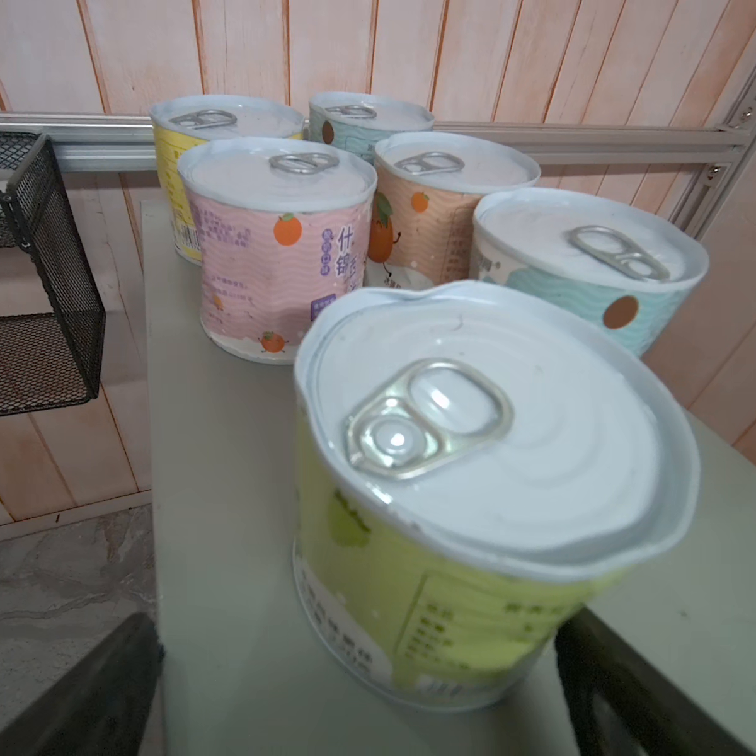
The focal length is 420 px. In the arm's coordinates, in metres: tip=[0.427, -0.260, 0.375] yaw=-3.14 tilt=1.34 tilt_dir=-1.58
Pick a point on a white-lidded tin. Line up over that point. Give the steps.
White-lidded tin: at (572, 247)
Going straight down, the gripper lands at: (352, 635)
Error right in the picture ≈ 0.068 m
Error up in the picture ≈ 0.094 m
Picture right, in the arm's axes = (cos(yaw), sin(yaw)) = (cos(-3.14), sin(-3.14)) = (-1.000, -0.002)
Picture up, in the arm's axes = (-sin(yaw), cos(yaw)) = (0.002, -1.000)
Move = error right × picture right + error up × picture up = 0.068 × (-1.000, -0.002) + 0.094 × (0.002, -1.000) = (-0.068, -0.094) m
Target = tip + move = (0.427, -0.260) + (-0.068, -0.094) = (0.359, -0.354) m
Length of the move = √((-0.068)² + (-0.094)²) = 0.116 m
Lined up before moving (within 0.02 m)? 0.116 ≥ 0.02, so no
